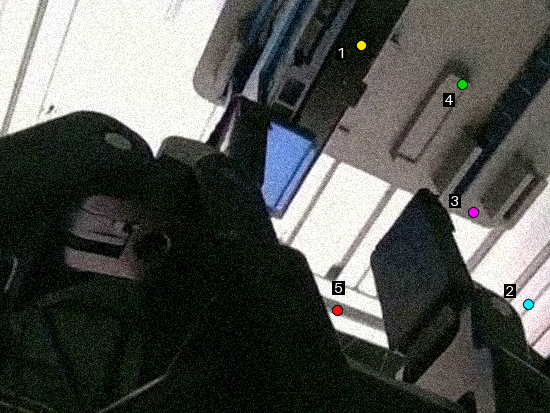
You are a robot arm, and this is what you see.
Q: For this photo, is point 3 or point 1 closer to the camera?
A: point 1
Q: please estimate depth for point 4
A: 12.9 inches
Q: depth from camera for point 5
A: 16.9 inches
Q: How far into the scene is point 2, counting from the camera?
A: 16.9 inches
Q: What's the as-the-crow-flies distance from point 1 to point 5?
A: 10.9 inches
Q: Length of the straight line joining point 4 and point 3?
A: 3.5 inches
